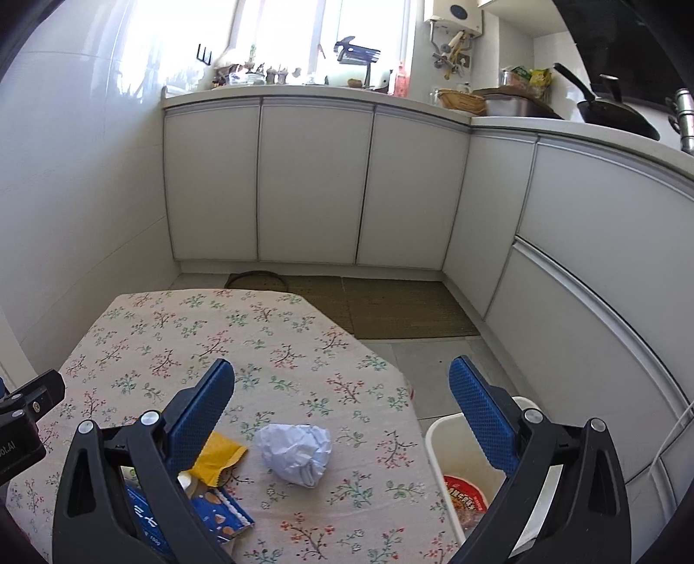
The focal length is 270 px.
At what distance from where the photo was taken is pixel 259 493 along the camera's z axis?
21.5 cm

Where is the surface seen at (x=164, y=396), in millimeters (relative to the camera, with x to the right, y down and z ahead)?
(-254, 157, 298)

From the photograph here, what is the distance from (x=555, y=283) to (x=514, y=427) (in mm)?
674

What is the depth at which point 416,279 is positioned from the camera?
3.978ft

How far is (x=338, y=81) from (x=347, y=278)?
3.242 feet

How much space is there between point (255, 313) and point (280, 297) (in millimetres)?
77

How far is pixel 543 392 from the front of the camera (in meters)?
0.52

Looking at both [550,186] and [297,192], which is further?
[297,192]

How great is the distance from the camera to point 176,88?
2.287ft

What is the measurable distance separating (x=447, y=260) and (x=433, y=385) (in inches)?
24.06

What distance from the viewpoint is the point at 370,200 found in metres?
0.98

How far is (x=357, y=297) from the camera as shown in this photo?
1.06 metres

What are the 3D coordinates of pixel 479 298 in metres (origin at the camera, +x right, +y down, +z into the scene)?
(0.499, 0.042, 0.882)

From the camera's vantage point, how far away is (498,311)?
30.21 inches

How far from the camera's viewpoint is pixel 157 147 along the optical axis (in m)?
0.73

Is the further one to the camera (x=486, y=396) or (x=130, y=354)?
(x=130, y=354)

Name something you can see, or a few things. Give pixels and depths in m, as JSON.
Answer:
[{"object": "counter", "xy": [535, 124], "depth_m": 0.496}, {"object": "white bin", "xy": [459, 472], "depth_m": 0.435}, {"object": "crumpled white paper ball", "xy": [296, 451], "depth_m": 0.219}, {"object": "red packet", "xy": [466, 499], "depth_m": 0.346}, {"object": "brown mat", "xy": [390, 307], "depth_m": 1.020}]

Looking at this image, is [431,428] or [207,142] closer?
[431,428]
